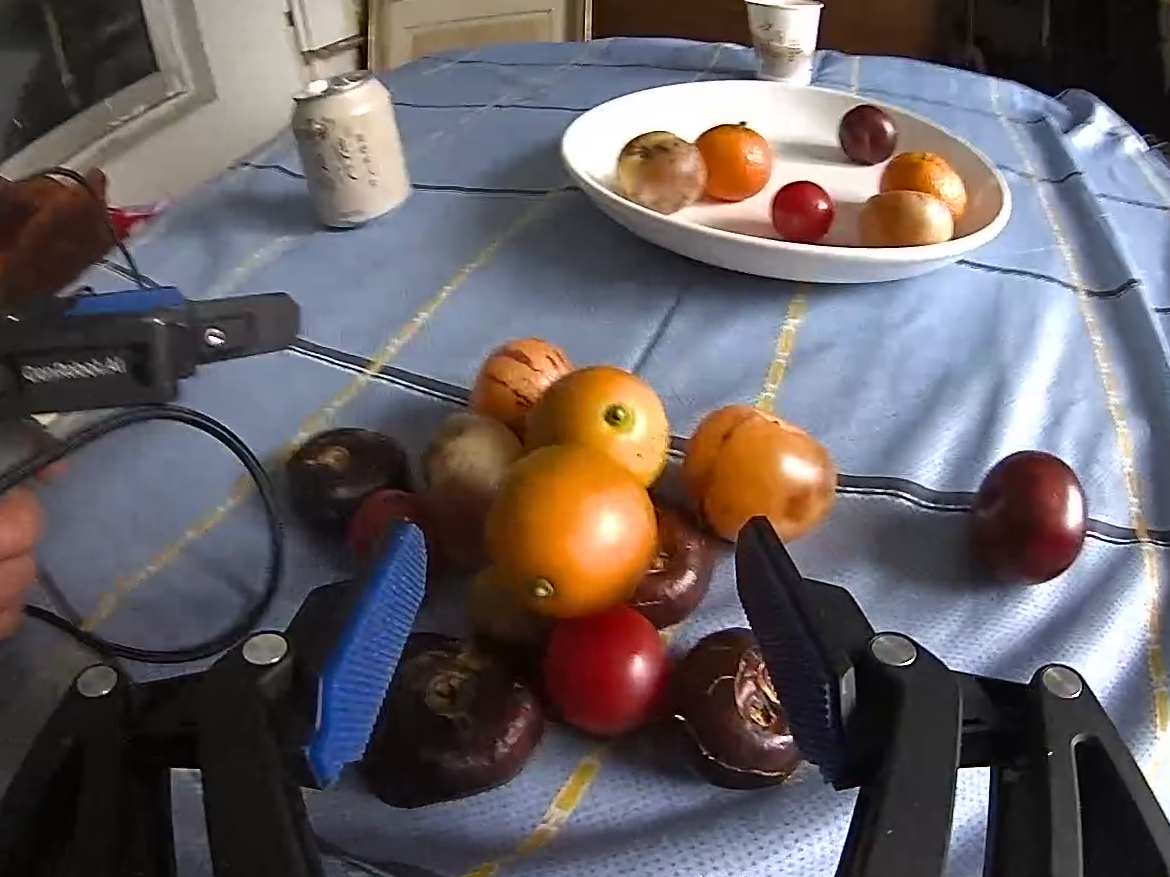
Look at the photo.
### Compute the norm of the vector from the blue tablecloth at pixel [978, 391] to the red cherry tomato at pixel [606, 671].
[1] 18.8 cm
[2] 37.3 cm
[1] 18.8 cm

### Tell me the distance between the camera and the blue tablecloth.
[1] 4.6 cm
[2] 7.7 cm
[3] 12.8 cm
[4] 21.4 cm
[4] 21.4 cm

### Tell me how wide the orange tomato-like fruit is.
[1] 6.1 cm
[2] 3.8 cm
[2] 3.8 cm

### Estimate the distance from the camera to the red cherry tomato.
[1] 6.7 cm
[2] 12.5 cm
[2] 12.5 cm

